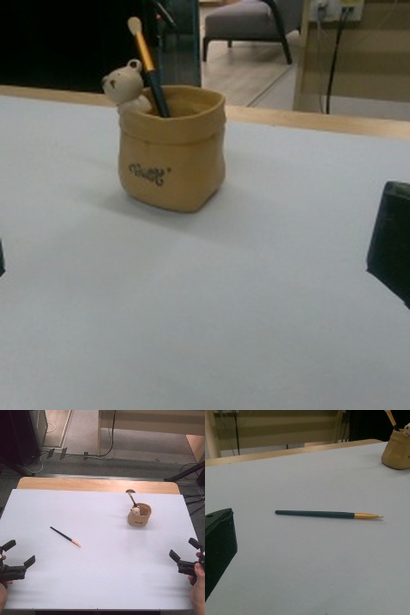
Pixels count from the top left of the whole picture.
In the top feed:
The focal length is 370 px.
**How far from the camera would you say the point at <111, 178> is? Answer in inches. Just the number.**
13.1

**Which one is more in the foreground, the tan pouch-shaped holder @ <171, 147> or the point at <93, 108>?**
tan pouch-shaped holder @ <171, 147>

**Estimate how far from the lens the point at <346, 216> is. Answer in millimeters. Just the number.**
275

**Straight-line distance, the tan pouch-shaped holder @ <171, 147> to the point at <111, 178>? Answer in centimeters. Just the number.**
10.2

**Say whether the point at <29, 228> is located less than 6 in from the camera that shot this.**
No.

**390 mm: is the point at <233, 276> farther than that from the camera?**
No.

